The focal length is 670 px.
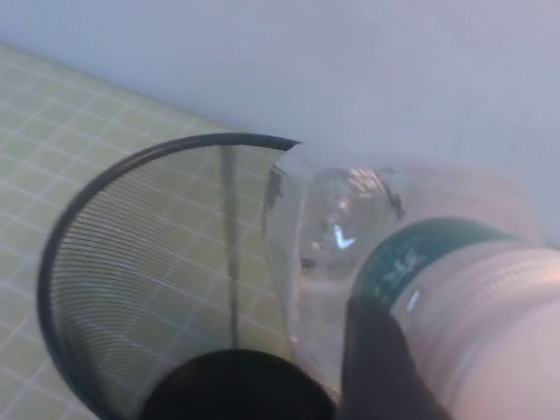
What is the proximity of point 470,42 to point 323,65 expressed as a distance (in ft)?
0.53

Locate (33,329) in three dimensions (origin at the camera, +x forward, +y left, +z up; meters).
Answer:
(0.748, 0.276, -0.134)

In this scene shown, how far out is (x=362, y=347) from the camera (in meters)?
0.09

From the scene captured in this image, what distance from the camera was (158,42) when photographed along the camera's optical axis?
84.3 cm

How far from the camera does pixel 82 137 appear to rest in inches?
38.30

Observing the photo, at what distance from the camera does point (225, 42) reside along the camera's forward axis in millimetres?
791

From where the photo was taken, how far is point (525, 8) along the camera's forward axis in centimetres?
61.2

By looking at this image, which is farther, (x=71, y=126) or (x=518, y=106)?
(x=71, y=126)

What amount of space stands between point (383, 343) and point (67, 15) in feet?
2.94

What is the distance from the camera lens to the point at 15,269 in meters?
0.81

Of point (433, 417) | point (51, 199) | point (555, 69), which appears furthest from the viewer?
point (51, 199)

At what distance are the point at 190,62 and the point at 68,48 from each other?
0.21m

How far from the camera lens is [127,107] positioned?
1008 mm

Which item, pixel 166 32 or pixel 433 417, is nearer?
pixel 433 417

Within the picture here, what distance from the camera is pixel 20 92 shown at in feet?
3.46

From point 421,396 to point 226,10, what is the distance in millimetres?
727

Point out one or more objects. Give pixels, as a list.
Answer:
- green-label bottle [425, 277]
- wastebasket [125, 311]

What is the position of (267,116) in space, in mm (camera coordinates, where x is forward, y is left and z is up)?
(837, 16, 116)
